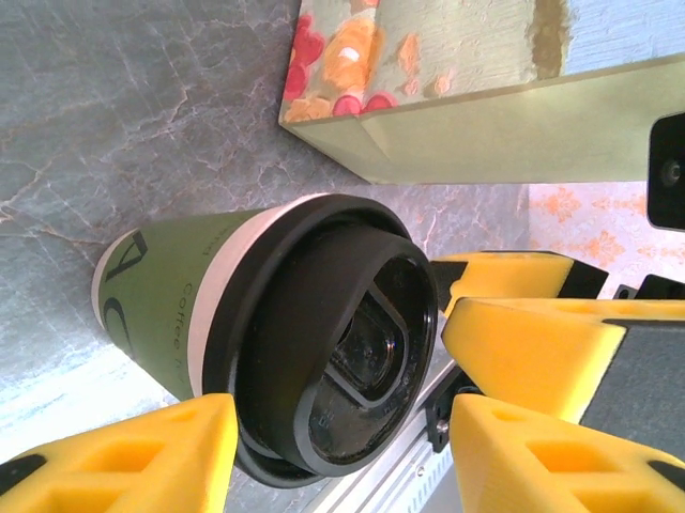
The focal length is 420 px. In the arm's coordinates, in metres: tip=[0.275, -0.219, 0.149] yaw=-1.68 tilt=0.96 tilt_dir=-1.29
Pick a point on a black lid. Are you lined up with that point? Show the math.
Black lid: pixel (319, 344)
Going straight down, the gripper lands at: (141, 336)
Offset right in the picture ~ -0.001 m
Offset up in the picture ~ 0.015 m
Picture right, in the arm's axes = (cos(yaw), sin(yaw)) = (cos(-1.68), sin(-1.68)) = (-0.109, -0.994)
Picture up, in the arm's axes = (-sin(yaw), cos(yaw)) = (0.994, -0.109)
Move = offset right * picture right + offset up * picture up = -0.001 * (-0.109, -0.994) + 0.015 * (0.994, -0.109) = (0.015, -0.001) m
Target = tip + move = (0.275, -0.219) + (0.015, -0.001) = (0.290, -0.220) m
Length of the move = sqrt(0.015**2 + (-0.001)**2) = 0.015 m
Lined up (within 0.02 m)? 0.015 < 0.02, so yes
